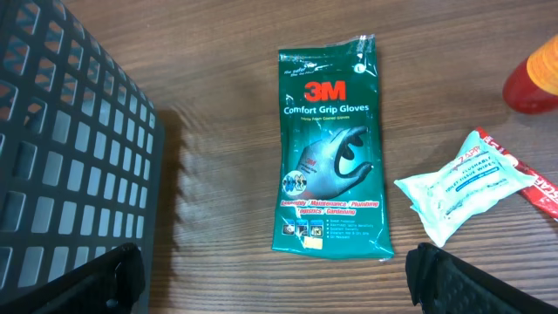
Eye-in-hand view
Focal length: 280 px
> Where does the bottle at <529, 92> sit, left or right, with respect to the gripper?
Right.
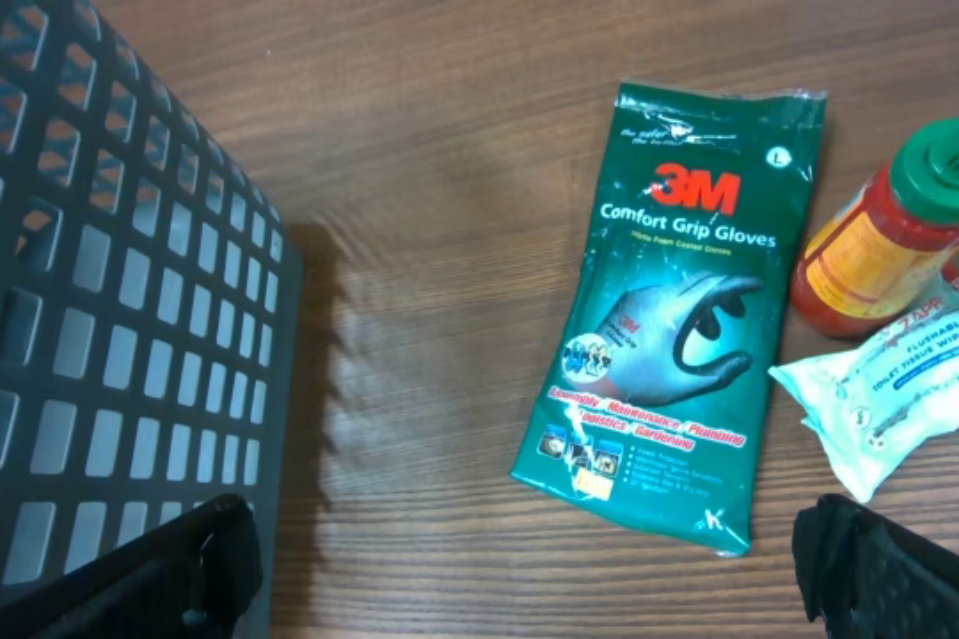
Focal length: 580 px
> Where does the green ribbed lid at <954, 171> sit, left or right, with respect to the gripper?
Right.
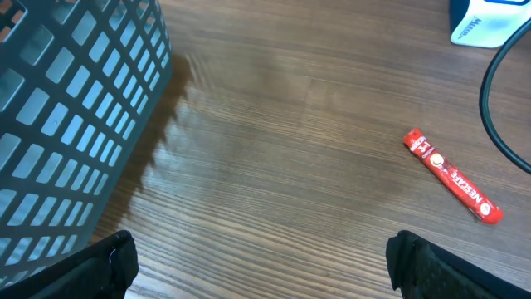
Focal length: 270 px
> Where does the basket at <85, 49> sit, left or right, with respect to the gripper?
Left.
